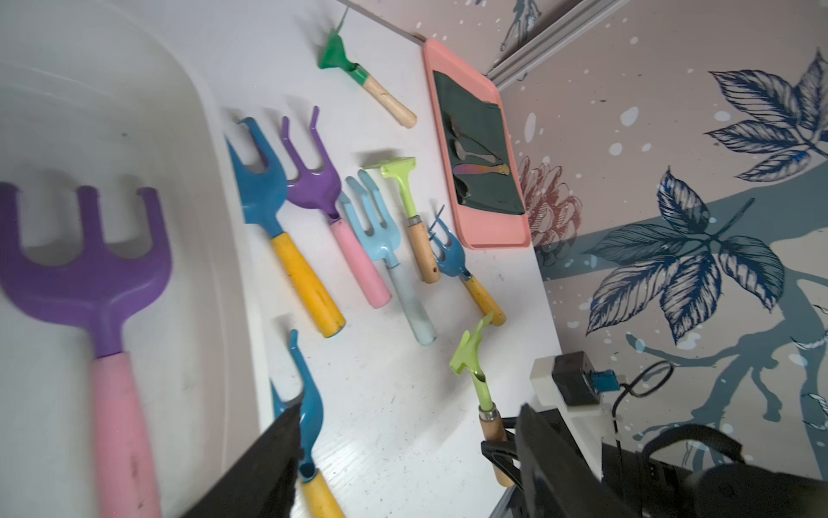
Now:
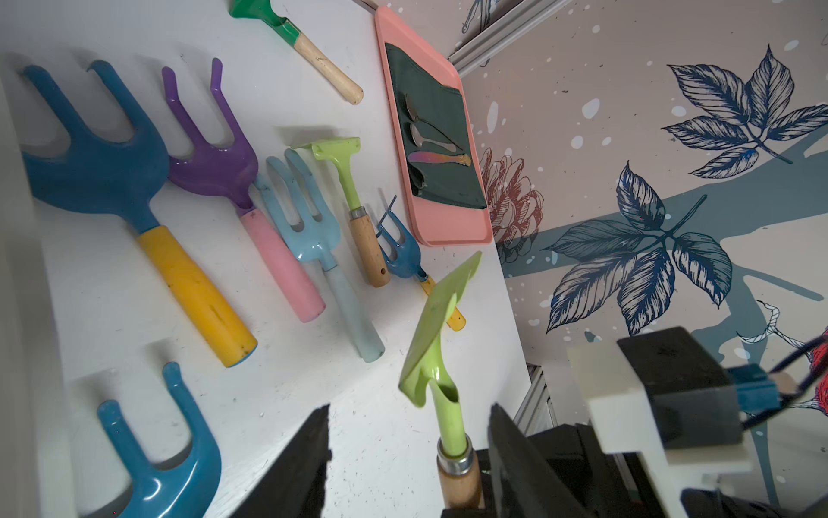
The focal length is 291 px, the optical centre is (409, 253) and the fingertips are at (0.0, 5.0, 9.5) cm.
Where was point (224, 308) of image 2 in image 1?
[325, 294]
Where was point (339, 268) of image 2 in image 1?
[400, 266]
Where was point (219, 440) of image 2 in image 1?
[321, 392]
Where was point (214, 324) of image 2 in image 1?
[319, 304]
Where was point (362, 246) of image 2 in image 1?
[417, 248]
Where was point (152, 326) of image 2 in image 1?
[277, 304]
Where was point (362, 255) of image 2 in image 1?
[417, 256]
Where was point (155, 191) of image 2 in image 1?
[279, 206]
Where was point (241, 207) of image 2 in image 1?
[331, 217]
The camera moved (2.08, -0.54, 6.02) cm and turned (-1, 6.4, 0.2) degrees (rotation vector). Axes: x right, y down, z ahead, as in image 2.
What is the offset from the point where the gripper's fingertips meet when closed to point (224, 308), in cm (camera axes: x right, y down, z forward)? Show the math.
Same point in image 1: (325, 294)
Lens distortion: small
With the camera's turn undone = (325, 294) rotated by (1, -6.4, -0.2) degrees = (289, 291)
Parallax in x = 289 − 224 = 65 px
Pixels from centre = 289 − 409 = -120 px
Depth = (focal length × move right − pixels from centre × move ahead) ÷ parallax = (291 × 2.08 − (-120) × 6.02) ÷ 65 = (605.28 − (-722.4)) ÷ 65 = 1327.68 ÷ 65 = 20.4 cm
Right of the camera ≈ -12.9 cm
Down from the camera ≈ 3.7 cm
From the fingertips = (right, down, depth) − fingertips = (-12.9, 3.7, 20.4) − (0.0, 5.0, 9.5) = (-12.9, -1.3, 10.9) cm
Between the fingers? no
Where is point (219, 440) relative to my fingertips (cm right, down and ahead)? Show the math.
Same point in image 1: (321, 392)
Lens distortion: small
With the camera's turn undone = (321, 392) rotated by (1, -6.4, -0.2) degrees = (286, 392)
Parallax in x = 286 − 219 = 67 px
Pixels from centre = 286 − 409 = -123 px
Depth = (focal length × move right − pixels from centre × move ahead) ÷ parallax = (291 × 2.08 − (-123) × 6.02) ÷ 67 = (605.28 − (-740.46)) ÷ 67 = 1345.74 ÷ 67 = 20.1 cm
Right of the camera ≈ -13.2 cm
Down from the camera ≈ 12.2 cm
From the fingertips = (right, down, depth) − fingertips = (-13.2, 12.2, 20.1) − (0.0, 5.0, 9.5) = (-13.2, 7.2, 10.6) cm
Between the fingers? no
